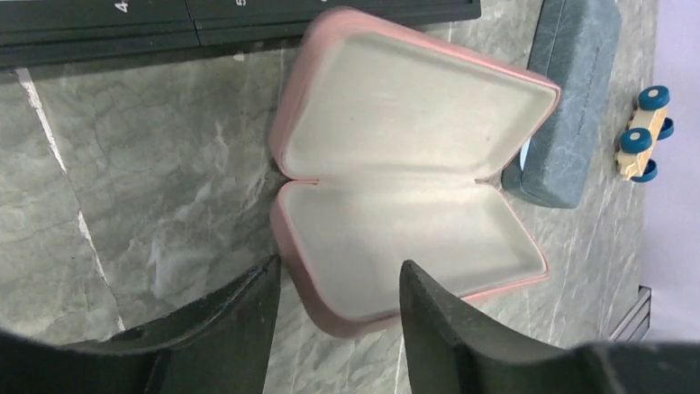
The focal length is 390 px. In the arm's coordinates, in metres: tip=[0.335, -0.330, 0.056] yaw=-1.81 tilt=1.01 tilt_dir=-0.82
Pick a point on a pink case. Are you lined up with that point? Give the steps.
Pink case: at (408, 114)
Going straight down, the gripper lands at: (327, 261)
Offset right in the image ≈ 0.042 m
Offset up in the image ≈ 0.061 m
Image right, in the arm's axes = (cos(yaw), sin(yaw)) = (cos(-1.81), sin(-1.81)) = (-0.237, -0.972)
Image up, in the arm's axes = (-sin(yaw), cos(yaw)) = (0.972, -0.237)
Move = offset right × image right + offset up × image up = 0.042 × (-0.237, -0.972) + 0.061 × (0.972, -0.237) = (0.049, -0.055) m
Target = tip + move = (0.335, -0.330) + (0.049, -0.055) = (0.384, -0.385) m
Length of the move = √(0.049² + (-0.055)²) = 0.074 m
Lined up (within 0.02 m)? 0.074 ≥ 0.02, so no
